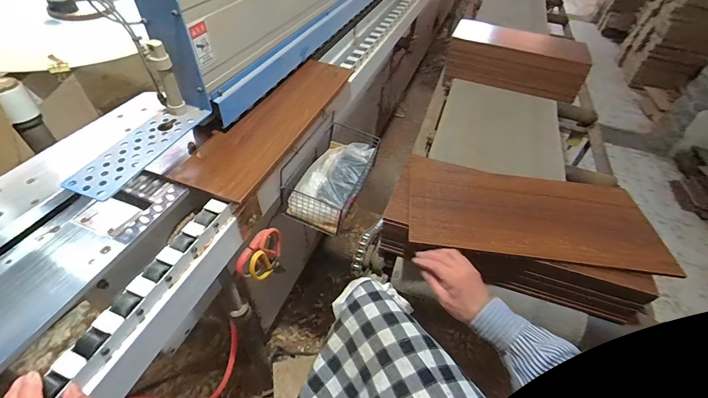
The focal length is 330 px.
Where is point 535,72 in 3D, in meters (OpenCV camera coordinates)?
(0.722, -0.503, 1.306)

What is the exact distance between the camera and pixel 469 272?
1.768 feet

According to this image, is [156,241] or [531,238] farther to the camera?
[531,238]

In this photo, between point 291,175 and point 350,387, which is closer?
point 350,387

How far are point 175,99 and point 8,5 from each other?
954 millimetres

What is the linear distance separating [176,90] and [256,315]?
0.77 meters

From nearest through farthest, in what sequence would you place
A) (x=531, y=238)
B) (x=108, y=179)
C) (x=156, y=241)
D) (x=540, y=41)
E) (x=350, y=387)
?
1. (x=108, y=179)
2. (x=156, y=241)
3. (x=350, y=387)
4. (x=531, y=238)
5. (x=540, y=41)

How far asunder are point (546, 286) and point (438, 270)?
0.28m

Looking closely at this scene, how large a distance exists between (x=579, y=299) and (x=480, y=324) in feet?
0.95

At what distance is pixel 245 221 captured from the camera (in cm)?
56.6

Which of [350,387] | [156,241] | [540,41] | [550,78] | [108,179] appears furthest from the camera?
[540,41]

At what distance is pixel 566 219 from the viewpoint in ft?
2.26

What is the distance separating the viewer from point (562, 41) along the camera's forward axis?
139.4 cm

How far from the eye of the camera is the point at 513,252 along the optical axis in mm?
619

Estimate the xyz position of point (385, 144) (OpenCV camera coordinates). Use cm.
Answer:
(22.6, -38.4, 231.8)

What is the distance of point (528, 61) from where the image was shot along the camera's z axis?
1.27 metres

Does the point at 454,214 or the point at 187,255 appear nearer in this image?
the point at 187,255

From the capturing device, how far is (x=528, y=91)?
4.552 feet

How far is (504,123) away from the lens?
51.86 inches

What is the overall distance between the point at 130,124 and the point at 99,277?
29.6 centimetres

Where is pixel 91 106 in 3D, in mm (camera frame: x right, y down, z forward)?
(-1701, -600, 2125)

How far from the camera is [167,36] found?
0.49 m

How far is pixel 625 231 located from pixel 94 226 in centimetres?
94.9
